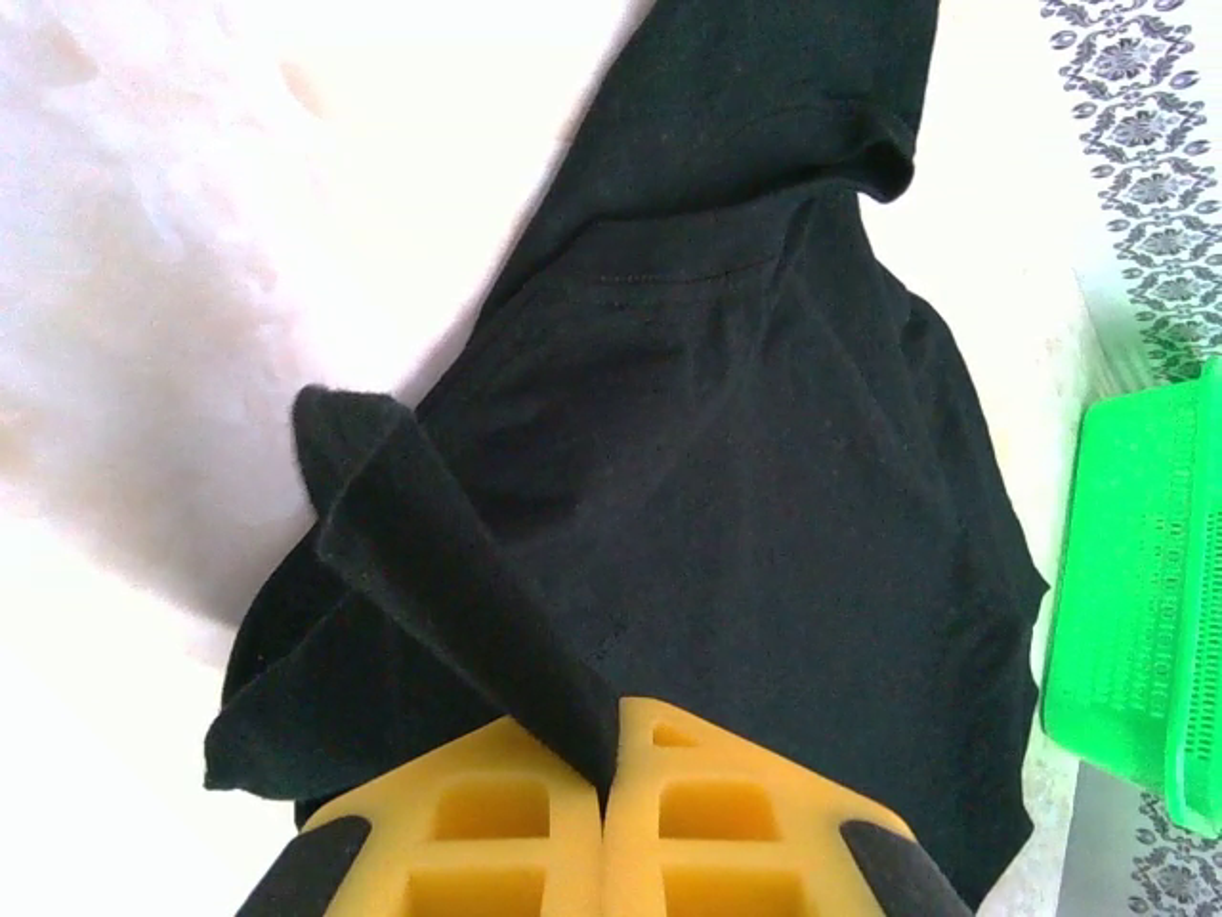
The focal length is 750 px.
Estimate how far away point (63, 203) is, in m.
0.15
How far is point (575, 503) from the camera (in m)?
0.22
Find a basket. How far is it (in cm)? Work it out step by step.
Location: (1135, 660)
Edge pixels: (1132, 396), (1132, 782)
Span in pixels = 782 - 396 = 386 px
True span ≈ 31.2 cm
Distance from the camera = focal length * true span / span in pixels = 750 * 31.2 / 386 = 60.6 cm
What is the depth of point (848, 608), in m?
0.38
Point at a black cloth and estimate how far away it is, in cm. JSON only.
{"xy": [697, 482], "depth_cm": 28.6}
